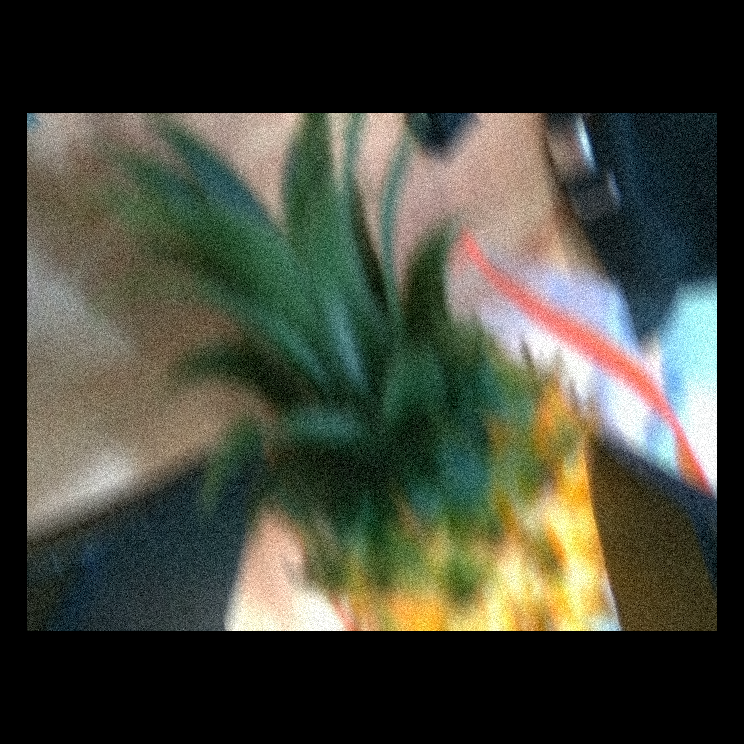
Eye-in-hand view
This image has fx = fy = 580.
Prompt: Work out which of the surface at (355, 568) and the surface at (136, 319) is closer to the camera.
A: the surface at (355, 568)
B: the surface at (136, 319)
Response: A

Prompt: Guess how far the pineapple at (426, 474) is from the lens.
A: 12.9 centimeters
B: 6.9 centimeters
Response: A

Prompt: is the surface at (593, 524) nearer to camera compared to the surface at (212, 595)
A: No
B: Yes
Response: A

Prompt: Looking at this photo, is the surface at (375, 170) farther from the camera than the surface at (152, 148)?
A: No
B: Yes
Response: B

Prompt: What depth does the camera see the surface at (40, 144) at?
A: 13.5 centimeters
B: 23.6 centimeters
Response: A

